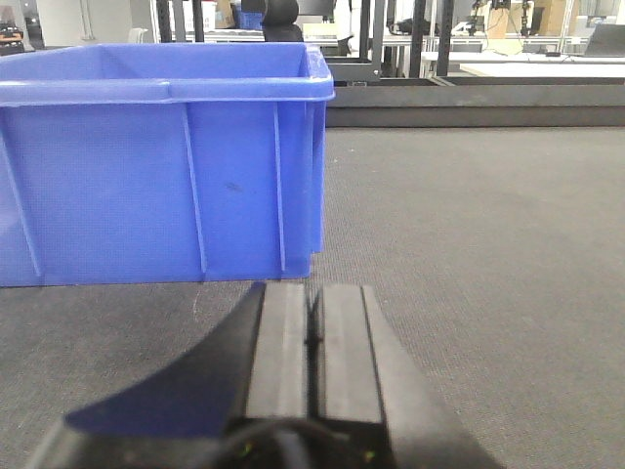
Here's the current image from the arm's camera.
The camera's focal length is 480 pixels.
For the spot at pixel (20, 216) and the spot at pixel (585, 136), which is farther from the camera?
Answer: spot at pixel (585, 136)
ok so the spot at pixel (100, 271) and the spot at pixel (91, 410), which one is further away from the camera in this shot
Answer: spot at pixel (100, 271)
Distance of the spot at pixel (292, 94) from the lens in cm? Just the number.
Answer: 33.4
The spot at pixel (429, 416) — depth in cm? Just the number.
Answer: 7.0
